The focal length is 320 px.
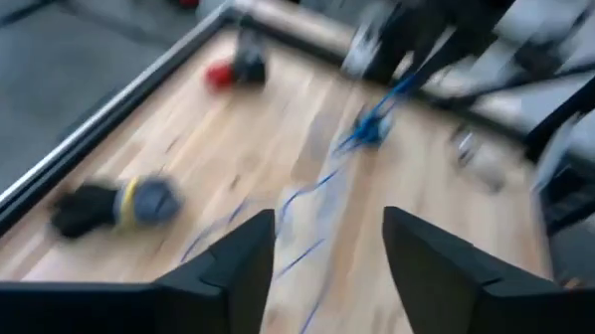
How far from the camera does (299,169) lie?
1.728ft

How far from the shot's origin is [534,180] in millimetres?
634

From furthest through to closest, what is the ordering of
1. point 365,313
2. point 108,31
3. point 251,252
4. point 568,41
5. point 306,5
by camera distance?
point 306,5
point 108,31
point 365,313
point 568,41
point 251,252

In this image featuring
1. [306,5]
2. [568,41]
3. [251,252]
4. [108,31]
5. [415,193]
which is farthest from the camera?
[306,5]

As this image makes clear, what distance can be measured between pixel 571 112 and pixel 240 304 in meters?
0.76

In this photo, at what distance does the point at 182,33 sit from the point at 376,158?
5.802 feet

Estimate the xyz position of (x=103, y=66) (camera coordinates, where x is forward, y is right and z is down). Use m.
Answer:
(1.630, -0.984, -0.514)

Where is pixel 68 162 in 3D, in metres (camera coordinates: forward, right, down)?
(0.430, -0.307, -0.006)

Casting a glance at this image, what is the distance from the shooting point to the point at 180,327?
4.1 centimetres

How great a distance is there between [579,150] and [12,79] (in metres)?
2.10

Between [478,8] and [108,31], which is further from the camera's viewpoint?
[108,31]

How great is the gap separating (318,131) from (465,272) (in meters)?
0.53

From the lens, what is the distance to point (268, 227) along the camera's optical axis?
88 millimetres

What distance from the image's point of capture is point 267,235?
8.5 centimetres

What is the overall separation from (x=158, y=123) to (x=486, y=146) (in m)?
0.64

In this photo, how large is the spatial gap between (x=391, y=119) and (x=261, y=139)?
0.918ft

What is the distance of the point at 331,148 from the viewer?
1.872 ft

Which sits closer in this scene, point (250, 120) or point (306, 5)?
point (250, 120)

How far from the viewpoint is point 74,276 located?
363 mm

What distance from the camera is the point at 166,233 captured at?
1.366ft

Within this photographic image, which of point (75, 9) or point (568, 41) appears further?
point (75, 9)

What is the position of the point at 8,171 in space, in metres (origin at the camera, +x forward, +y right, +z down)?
(1.211, -1.089, 0.017)

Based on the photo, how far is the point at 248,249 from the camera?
0.242 feet
